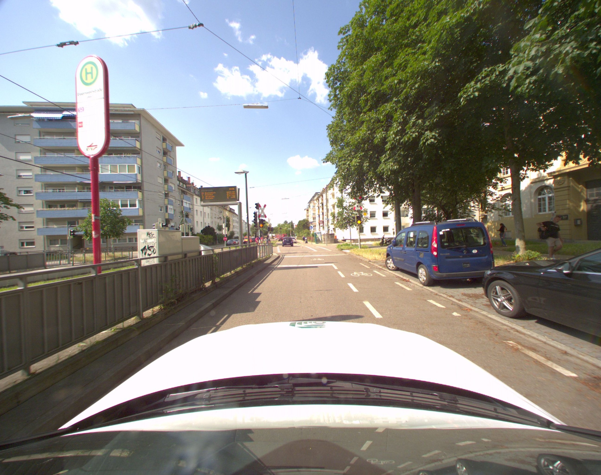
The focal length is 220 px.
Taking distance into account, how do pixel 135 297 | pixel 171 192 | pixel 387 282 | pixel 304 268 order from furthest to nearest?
1. pixel 171 192
2. pixel 304 268
3. pixel 387 282
4. pixel 135 297

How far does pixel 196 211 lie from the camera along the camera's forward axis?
63229 millimetres

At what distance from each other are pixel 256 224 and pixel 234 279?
12.7m

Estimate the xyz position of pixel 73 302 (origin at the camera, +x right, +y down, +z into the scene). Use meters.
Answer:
(-2.64, 0.75, 2.57)

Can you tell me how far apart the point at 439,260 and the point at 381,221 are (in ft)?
122

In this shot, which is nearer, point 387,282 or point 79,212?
point 387,282

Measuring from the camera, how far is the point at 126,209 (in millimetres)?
35570

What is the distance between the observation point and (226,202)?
9949 millimetres

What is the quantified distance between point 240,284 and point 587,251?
23.1 ft

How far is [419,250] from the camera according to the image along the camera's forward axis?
21.9 ft

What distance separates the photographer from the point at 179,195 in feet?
175

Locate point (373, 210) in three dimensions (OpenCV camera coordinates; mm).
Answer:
(12728, -4758, 41436)

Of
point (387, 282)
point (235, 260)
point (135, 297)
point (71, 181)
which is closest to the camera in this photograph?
point (135, 297)

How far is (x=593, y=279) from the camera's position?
2.76 metres

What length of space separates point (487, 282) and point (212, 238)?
2381 inches

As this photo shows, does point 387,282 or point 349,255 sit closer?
point 387,282

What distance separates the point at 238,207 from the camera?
9826 millimetres

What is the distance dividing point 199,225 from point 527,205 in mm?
67264

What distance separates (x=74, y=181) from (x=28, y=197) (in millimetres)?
8225

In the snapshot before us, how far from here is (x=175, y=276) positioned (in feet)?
14.6

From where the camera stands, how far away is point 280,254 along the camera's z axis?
60.9 feet

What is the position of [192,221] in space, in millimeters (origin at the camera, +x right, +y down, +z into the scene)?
(-30049, -3885, 60384)

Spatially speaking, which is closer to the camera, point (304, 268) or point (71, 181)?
point (304, 268)
